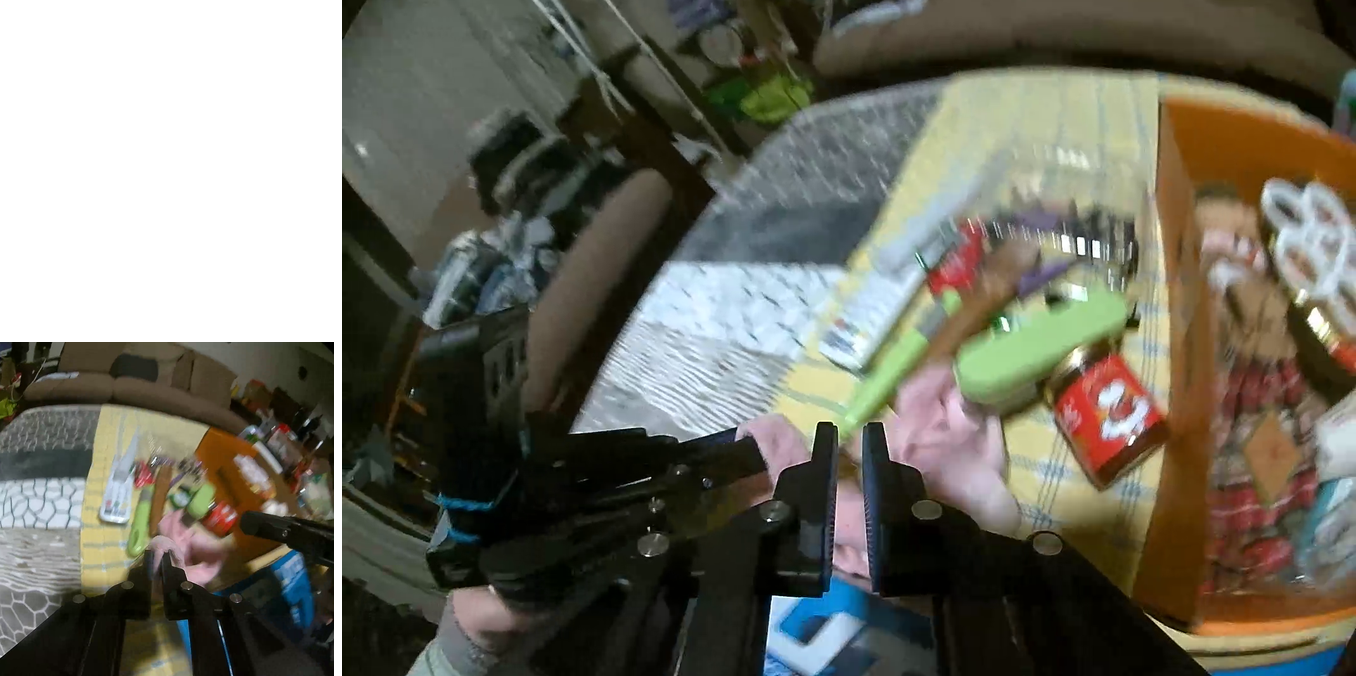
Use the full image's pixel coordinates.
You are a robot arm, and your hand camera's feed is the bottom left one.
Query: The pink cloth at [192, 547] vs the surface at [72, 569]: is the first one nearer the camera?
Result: no
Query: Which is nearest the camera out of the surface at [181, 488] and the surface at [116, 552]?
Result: the surface at [116, 552]
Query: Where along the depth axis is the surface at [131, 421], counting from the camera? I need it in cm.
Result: 41.4 centimetres
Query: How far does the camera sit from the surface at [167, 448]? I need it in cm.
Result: 38.5 centimetres
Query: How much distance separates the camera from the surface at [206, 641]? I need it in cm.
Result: 4.4 centimetres
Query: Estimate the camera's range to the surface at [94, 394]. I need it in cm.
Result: 68.3 centimetres
